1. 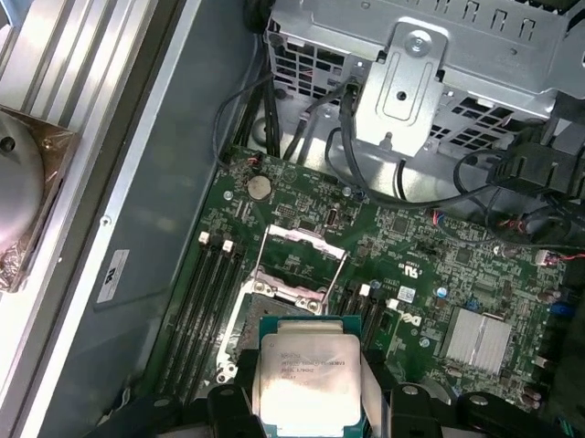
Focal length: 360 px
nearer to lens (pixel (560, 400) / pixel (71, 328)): pixel (71, 328)
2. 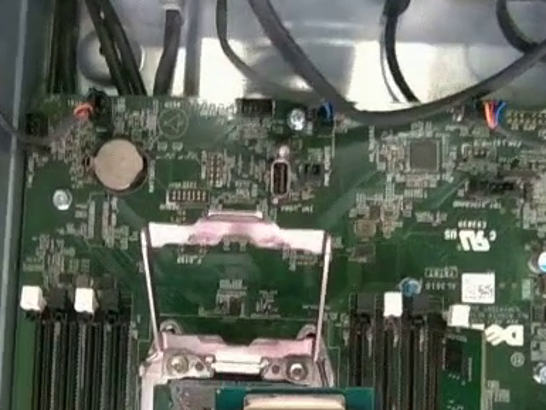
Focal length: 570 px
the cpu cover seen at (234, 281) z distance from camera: 8.8 in
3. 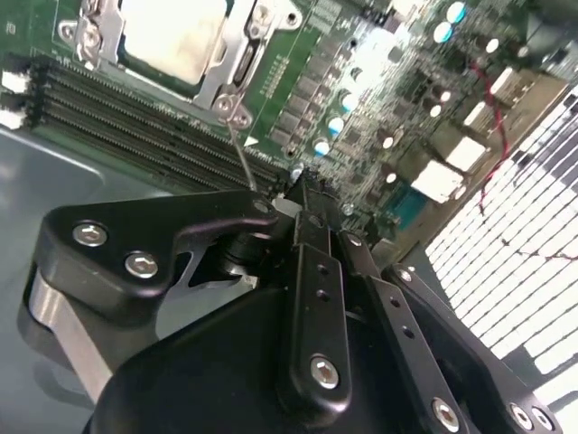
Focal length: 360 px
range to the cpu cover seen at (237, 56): 6.8 in
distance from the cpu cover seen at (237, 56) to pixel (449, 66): 4.1 in
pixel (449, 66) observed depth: 7.0 in
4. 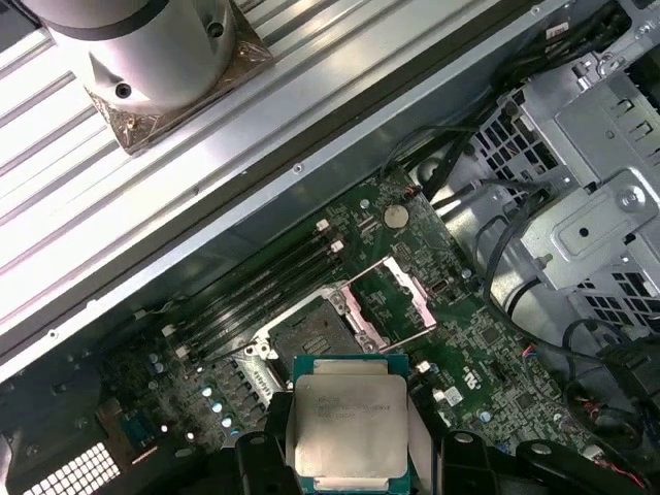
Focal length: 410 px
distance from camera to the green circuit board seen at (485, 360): 12.9 in
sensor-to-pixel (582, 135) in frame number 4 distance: 10.2 in
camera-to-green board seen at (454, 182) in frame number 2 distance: 9.0 in
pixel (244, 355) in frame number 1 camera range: 5.8 in
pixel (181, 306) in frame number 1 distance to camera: 11.8 in
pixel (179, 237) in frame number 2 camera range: 8.8 in
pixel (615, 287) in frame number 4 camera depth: 11.4 in
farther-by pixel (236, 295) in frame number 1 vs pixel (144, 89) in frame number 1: 5.4 in
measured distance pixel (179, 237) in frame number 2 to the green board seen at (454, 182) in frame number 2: 4.4 in
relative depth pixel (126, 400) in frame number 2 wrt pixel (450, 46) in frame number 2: -1.4 in
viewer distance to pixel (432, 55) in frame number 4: 7.6 in
